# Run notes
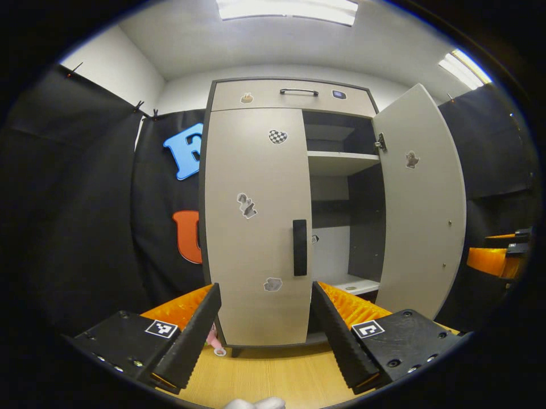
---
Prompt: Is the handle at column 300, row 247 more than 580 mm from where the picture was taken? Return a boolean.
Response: False

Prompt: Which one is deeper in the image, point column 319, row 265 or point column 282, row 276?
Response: Point column 319, row 265

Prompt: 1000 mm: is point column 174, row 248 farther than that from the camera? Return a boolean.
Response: False

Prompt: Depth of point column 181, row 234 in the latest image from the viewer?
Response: 806 mm

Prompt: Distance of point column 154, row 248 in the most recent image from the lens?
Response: 768 mm

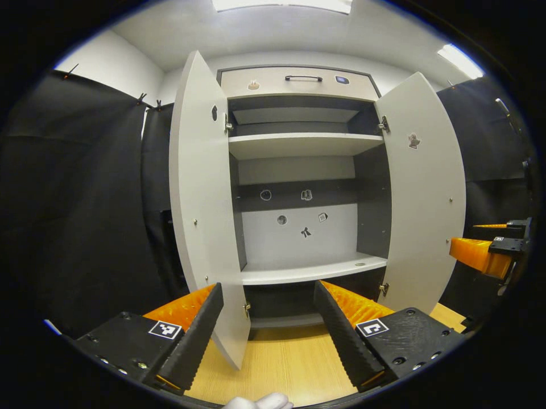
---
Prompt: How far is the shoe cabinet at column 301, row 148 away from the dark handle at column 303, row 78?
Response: 249 mm

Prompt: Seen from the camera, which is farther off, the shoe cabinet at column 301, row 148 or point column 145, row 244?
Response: Point column 145, row 244

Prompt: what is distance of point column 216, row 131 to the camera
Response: 329 mm

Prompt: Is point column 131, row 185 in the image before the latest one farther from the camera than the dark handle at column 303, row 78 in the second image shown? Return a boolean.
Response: True

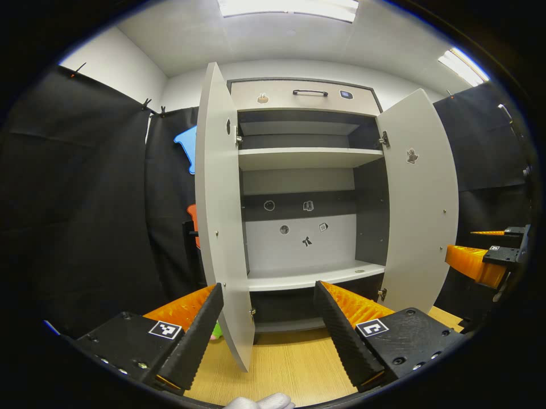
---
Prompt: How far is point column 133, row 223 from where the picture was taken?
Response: 695 mm

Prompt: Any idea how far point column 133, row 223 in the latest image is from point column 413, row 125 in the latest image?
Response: 1149 mm

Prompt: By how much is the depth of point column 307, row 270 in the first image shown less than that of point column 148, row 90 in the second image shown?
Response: 606 mm

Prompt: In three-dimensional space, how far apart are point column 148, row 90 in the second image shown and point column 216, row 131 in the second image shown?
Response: 1522 mm

